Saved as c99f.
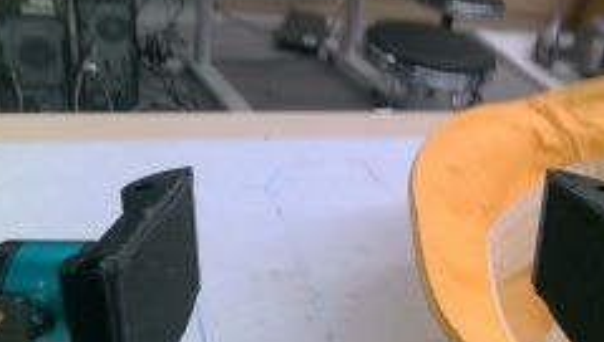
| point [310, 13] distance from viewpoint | 99 inches |
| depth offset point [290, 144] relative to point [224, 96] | -53 inches |
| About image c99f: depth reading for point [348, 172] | 14 inches |
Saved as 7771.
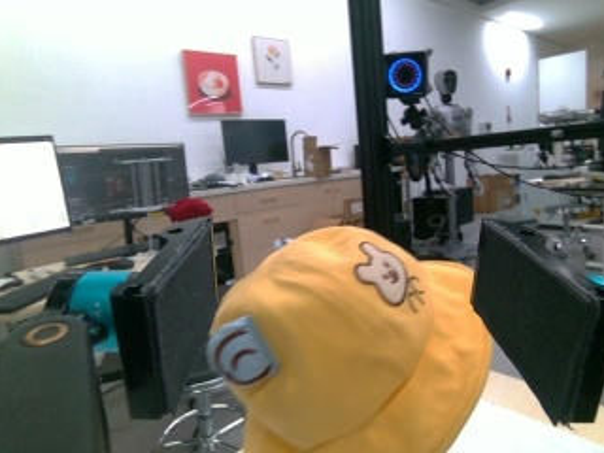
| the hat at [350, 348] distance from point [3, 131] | 121 inches |
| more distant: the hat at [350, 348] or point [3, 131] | point [3, 131] |
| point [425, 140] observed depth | 49 inches |
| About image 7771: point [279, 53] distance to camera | 149 inches |
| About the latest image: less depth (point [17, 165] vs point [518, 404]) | point [518, 404] |
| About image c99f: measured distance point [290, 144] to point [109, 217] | 5 inches |
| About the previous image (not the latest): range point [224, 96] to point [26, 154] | 55 inches |
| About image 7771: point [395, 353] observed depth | 9 inches |
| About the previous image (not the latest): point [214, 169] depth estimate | 13 inches |
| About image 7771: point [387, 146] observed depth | 54 inches |
